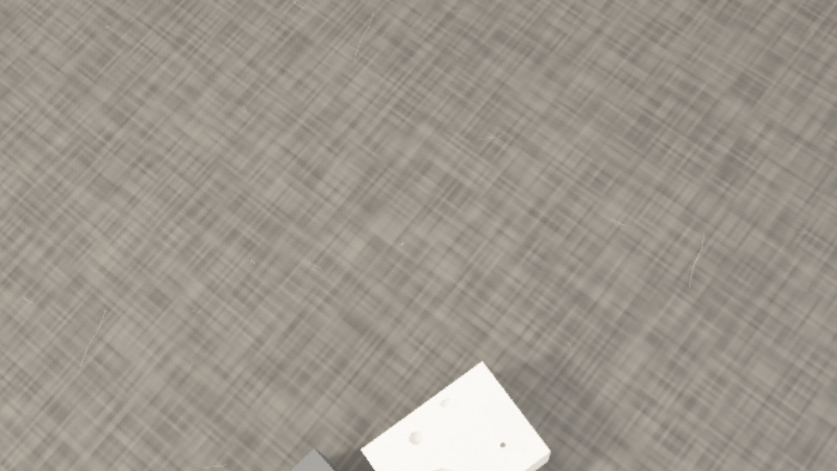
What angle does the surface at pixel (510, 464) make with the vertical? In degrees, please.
90
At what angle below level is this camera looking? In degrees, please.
69
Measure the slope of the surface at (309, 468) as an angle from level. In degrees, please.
0
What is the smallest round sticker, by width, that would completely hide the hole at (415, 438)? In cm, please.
1.0
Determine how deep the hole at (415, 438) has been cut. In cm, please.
0.4
